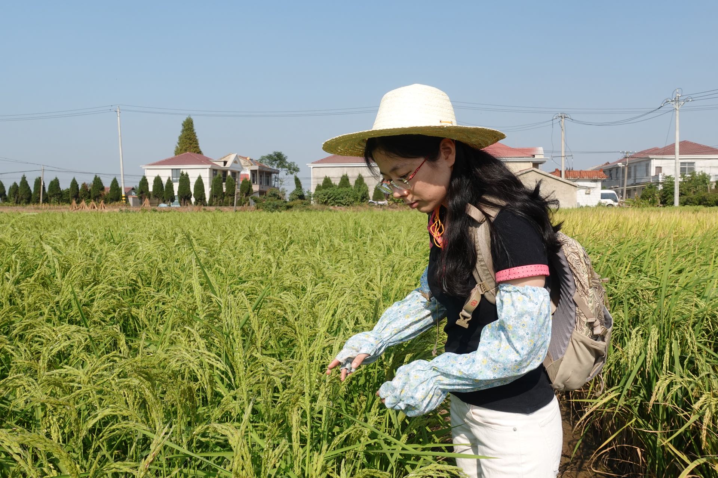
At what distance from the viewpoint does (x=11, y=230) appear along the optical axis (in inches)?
208

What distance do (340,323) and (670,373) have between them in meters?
1.40

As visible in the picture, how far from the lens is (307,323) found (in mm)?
2236

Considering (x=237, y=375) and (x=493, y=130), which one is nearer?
(x=493, y=130)

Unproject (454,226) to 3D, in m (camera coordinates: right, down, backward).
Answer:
(0.23, -0.03, -1.26)

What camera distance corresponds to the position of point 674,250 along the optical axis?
13.1ft

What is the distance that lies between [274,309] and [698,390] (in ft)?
5.60

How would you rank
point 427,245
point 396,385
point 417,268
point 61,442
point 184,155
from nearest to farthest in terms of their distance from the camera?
point 396,385, point 61,442, point 417,268, point 427,245, point 184,155

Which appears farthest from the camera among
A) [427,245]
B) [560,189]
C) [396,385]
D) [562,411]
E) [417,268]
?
[560,189]

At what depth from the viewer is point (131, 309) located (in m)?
2.33

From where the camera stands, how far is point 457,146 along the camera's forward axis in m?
1.38

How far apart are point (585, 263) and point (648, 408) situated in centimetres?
122

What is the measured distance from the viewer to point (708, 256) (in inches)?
139

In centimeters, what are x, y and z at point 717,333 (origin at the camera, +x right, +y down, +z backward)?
(170, 45, -245)

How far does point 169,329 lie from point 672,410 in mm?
2131

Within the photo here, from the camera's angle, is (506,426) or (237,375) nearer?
(506,426)

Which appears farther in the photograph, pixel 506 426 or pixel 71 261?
pixel 71 261

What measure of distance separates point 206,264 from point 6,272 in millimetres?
1185

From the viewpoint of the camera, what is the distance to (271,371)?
1.57 metres

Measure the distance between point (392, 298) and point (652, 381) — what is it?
4.15ft

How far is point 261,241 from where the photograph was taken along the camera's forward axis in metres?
4.84

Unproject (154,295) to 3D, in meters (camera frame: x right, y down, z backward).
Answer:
(-1.08, 0.30, -2.72)

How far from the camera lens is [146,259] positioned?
145 inches
